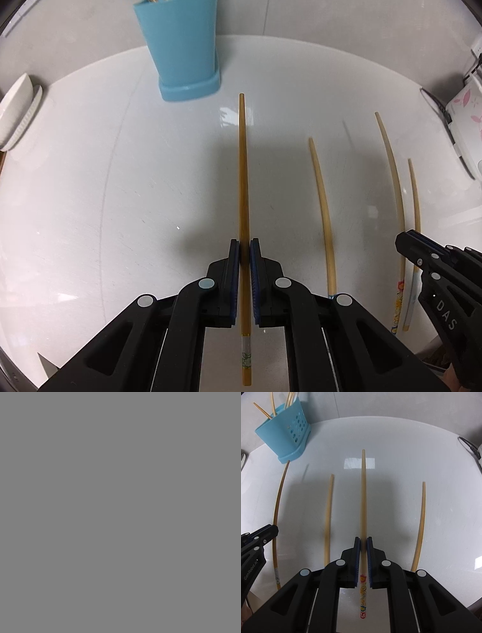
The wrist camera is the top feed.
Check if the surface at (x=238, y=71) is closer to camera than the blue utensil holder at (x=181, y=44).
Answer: No
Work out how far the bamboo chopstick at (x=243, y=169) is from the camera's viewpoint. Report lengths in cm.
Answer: It's 18.4 cm away.
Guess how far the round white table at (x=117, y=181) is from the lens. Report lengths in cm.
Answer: The camera is 18.1 cm from the round white table at (x=117, y=181).
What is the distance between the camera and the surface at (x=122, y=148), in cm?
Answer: It's about 19.3 cm away.
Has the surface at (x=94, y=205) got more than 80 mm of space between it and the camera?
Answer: Yes
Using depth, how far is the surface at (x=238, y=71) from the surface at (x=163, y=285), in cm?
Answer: Around 27.5 cm, point to point.
